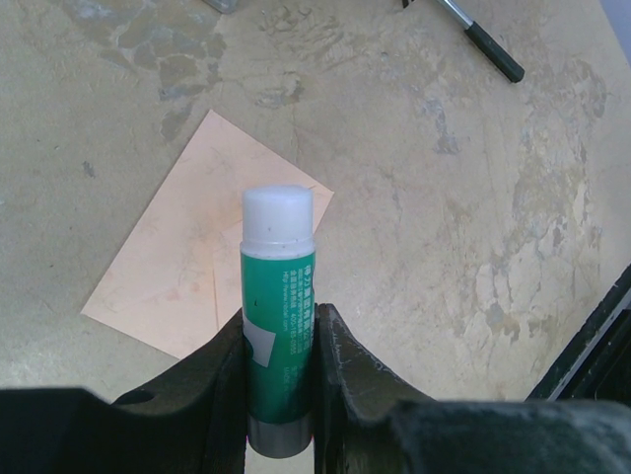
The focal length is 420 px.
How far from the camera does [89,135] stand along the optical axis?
269mm

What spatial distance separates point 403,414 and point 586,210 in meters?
0.537

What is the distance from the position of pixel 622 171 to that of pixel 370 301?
403 millimetres

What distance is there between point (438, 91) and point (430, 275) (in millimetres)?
175

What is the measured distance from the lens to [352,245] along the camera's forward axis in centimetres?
34.3

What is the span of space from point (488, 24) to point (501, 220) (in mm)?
210

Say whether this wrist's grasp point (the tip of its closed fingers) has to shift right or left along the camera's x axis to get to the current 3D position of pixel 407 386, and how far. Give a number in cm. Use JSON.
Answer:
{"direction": "right", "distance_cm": 2.6}

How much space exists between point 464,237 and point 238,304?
0.224m

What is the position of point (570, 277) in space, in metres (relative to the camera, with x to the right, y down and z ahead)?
(0.276, 0.044, 0.455)

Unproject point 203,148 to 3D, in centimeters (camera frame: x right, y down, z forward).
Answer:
(-7.9, -6.2, 29.8)

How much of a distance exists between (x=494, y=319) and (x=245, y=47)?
324 millimetres

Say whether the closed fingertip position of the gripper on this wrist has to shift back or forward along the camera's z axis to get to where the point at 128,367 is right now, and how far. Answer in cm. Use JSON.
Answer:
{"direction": "forward", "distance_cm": 11.5}

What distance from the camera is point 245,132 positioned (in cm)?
31.6

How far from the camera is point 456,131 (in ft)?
1.340

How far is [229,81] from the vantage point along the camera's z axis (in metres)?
0.314

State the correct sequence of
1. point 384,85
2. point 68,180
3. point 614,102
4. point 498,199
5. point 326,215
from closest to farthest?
point 68,180, point 326,215, point 384,85, point 498,199, point 614,102

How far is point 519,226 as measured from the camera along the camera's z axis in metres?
0.430

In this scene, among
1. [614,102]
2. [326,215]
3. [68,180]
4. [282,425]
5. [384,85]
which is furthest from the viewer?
[614,102]

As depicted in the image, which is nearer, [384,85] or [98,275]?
[98,275]

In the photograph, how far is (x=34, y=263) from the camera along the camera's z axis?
0.248 metres

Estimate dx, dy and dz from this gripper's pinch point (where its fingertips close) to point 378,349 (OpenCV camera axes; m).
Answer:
(0.059, 0.065, 0.194)

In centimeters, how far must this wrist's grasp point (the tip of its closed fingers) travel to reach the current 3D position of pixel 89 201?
18.4

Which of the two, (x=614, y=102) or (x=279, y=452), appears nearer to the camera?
(x=279, y=452)

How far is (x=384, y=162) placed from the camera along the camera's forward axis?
36.7 cm

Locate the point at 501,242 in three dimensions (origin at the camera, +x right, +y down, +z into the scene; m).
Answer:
(0.183, 0.005, 0.416)

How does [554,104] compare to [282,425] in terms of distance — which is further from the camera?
[554,104]

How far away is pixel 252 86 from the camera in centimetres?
32.2
